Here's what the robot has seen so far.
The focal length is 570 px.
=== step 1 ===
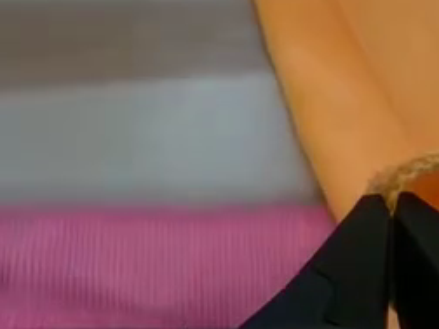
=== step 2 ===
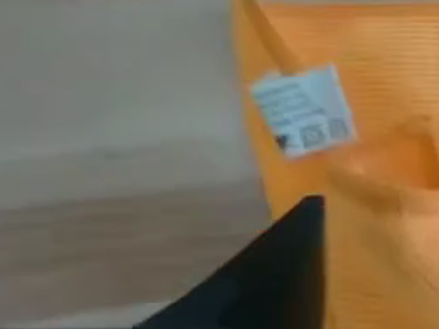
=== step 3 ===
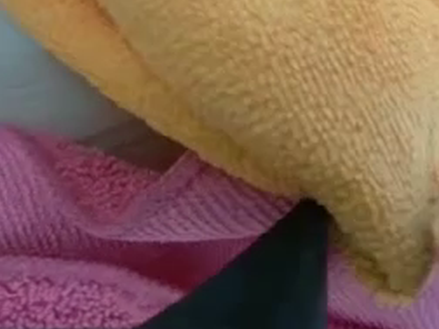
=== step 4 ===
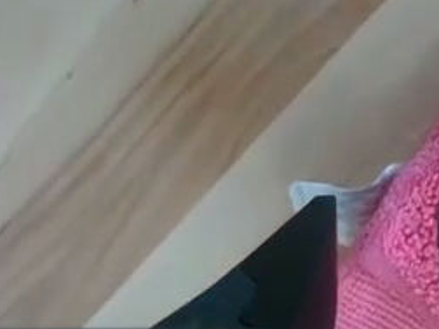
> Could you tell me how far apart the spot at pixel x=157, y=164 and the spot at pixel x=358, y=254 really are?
2.1 inches
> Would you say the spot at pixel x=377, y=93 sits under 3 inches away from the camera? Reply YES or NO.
NO
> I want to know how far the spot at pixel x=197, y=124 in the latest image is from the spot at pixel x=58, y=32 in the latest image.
1.5 inches
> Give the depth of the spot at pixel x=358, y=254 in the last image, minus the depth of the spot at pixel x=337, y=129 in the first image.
-2.2 inches
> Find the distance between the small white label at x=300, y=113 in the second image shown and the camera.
6.0 inches
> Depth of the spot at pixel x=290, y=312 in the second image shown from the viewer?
2.7 inches
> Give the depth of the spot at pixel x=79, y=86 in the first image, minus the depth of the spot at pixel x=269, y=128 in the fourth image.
2.6 inches
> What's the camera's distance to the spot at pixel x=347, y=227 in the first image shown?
3.4 inches
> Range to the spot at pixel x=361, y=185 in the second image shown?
5.8 inches
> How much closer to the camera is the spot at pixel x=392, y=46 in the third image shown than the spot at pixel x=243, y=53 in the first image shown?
3.6 inches
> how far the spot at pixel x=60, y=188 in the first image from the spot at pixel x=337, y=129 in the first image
3.6 inches
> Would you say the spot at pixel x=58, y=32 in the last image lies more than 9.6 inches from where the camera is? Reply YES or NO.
NO
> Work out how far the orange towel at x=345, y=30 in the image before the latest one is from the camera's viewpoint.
4.2 inches
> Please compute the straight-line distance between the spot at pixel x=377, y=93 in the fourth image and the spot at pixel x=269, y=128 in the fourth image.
1.0 inches
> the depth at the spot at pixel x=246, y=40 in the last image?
5.0 inches
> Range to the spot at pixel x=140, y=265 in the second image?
6.4 inches
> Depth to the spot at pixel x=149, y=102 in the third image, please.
5.0 inches
